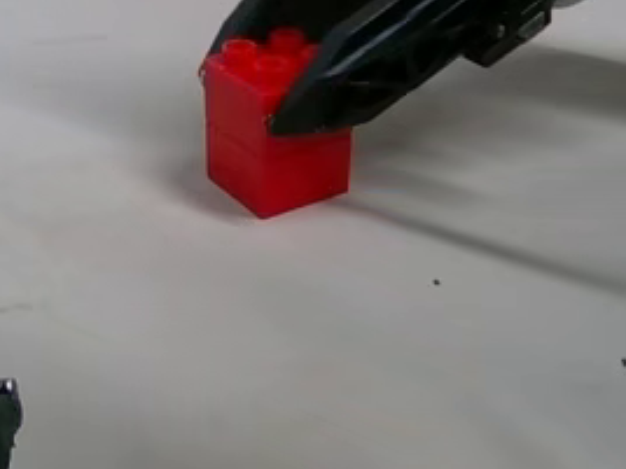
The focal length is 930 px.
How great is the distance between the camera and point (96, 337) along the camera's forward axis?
21.6 cm

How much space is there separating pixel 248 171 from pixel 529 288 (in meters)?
0.083

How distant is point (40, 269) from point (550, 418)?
135 mm

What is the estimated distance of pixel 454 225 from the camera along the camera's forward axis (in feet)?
0.862

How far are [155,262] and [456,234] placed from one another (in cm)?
8.3

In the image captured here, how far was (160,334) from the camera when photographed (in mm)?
217

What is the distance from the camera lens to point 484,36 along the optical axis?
26.8 cm

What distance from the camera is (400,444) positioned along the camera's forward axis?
18.6 cm

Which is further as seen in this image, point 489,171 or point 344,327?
point 489,171

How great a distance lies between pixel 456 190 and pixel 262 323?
0.086 metres

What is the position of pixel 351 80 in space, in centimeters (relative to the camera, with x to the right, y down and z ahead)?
(1.0, -4.0, 24.9)

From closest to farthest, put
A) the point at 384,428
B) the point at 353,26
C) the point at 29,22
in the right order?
the point at 384,428
the point at 353,26
the point at 29,22

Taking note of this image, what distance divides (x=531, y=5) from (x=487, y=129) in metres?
0.060

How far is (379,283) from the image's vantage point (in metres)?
0.237

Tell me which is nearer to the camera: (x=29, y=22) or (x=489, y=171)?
(x=489, y=171)

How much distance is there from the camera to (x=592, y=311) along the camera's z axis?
0.228m

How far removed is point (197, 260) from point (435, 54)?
0.085 meters

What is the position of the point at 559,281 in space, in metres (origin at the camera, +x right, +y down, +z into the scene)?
(0.063, 0.012, 0.239)

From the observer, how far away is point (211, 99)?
26.6 centimetres

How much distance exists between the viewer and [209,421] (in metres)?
0.191

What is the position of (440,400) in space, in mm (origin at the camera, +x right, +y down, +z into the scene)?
(27, 36, 198)

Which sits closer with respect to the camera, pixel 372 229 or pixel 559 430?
pixel 559 430

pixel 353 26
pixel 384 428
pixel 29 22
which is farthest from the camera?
pixel 29 22
